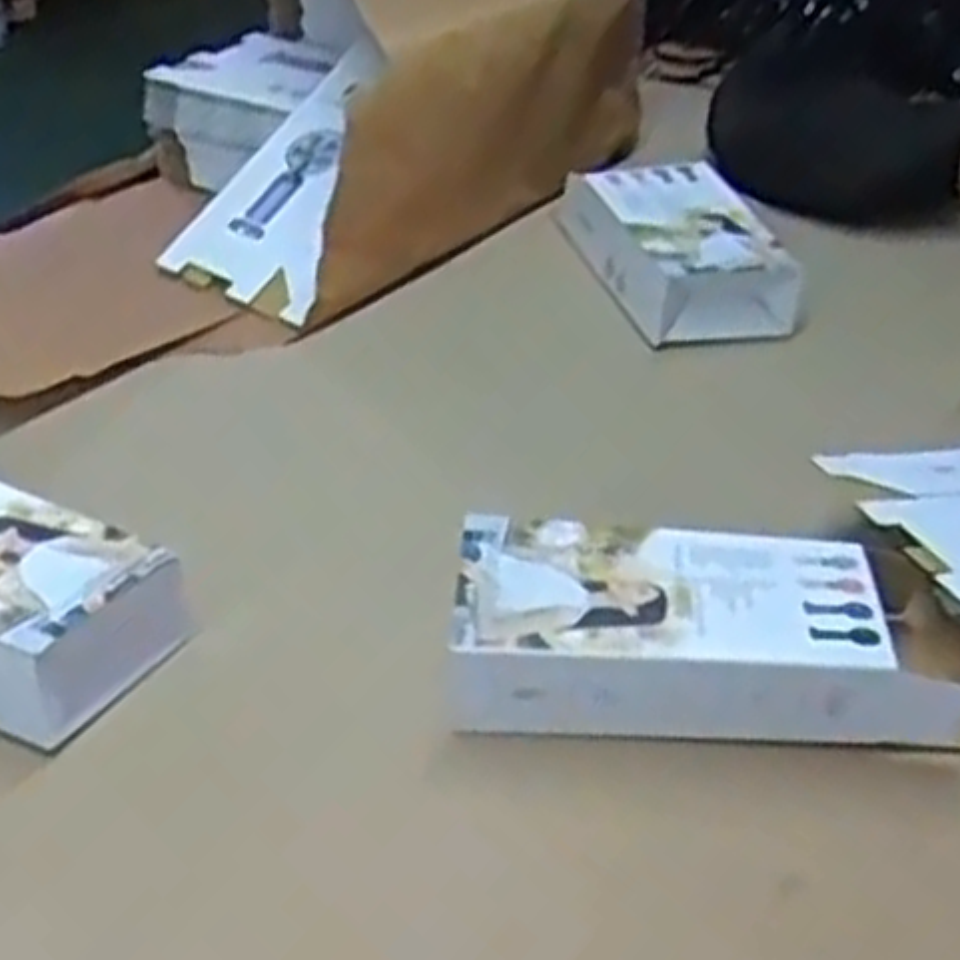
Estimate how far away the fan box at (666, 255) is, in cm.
101.4
